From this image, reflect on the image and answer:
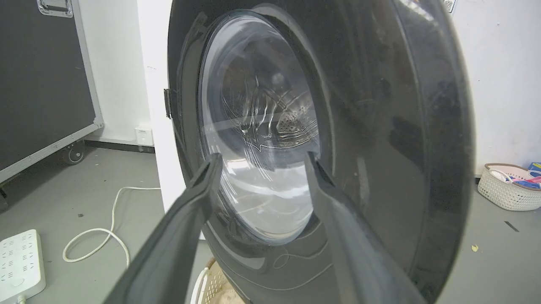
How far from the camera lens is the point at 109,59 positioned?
963mm

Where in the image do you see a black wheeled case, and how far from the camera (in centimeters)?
(42,76), 75.5 centimeters

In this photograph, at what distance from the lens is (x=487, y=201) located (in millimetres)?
1008

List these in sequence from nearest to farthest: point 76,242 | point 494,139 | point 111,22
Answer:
point 76,242, point 111,22, point 494,139

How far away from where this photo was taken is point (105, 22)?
35.23 inches

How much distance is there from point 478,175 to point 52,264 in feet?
6.24

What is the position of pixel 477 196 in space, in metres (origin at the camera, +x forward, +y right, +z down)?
(1.039, 1.102, 0.265)

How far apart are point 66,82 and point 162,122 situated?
0.77 m

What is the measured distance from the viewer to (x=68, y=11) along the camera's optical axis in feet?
2.67

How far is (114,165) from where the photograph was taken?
1.04m

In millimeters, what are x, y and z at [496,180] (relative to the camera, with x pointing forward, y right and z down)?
(996, 1164, 170)

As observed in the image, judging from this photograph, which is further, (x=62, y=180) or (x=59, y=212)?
(x=62, y=180)

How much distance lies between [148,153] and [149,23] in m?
0.94

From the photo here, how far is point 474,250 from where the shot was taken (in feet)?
2.42

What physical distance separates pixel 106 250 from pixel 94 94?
2.641ft

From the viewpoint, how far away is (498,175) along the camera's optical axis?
100.4 cm

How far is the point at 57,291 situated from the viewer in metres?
0.50

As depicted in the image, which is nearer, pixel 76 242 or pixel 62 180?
pixel 76 242
